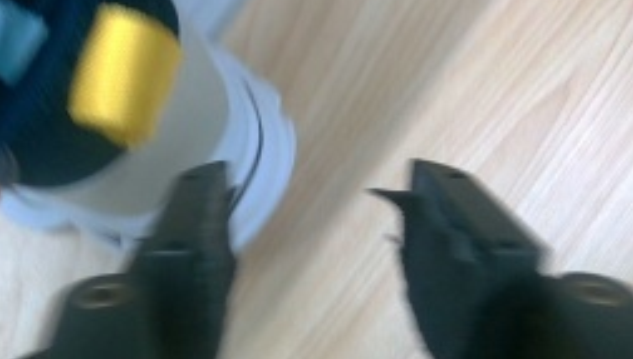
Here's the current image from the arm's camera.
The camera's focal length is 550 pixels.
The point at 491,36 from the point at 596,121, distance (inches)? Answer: Roughly 2 in in a straight line.
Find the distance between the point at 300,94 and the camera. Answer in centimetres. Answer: About 22 cm.
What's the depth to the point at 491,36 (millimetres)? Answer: The point at 491,36 sits about 230 mm away.
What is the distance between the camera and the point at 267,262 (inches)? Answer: 8 in.
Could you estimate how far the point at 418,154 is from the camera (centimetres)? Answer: 22 cm, roughly.
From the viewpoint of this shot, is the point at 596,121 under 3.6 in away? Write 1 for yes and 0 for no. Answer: 0
